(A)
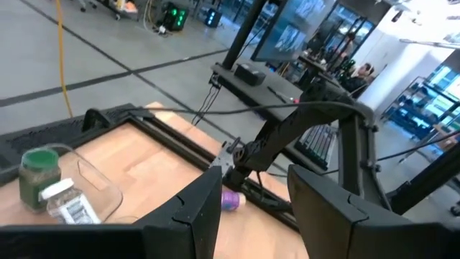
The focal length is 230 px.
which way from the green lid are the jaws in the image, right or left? right
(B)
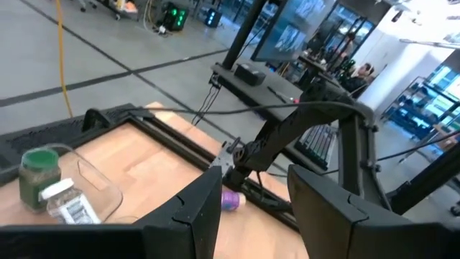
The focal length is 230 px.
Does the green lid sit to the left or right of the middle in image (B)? left
